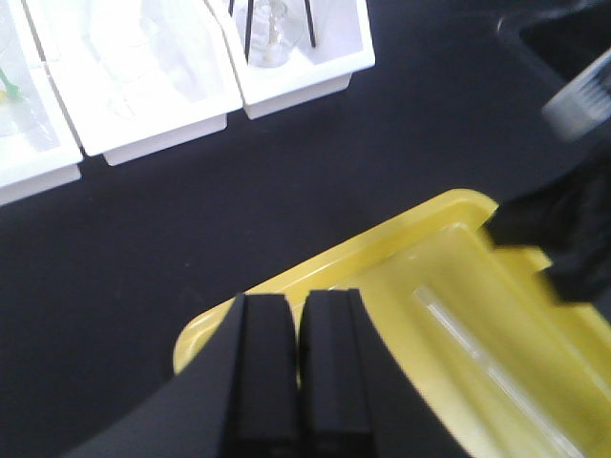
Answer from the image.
Q1. Roughly how much farther back than the spot at 384,331 is the spot at 390,82?
A1. 16.6 centimeters

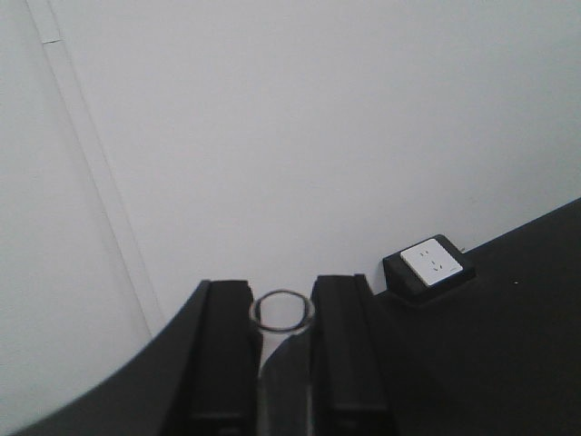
Q2. Roughly how much farther back than the spot at 137,374 is the spot at 314,178?
A2. 71.7 centimeters

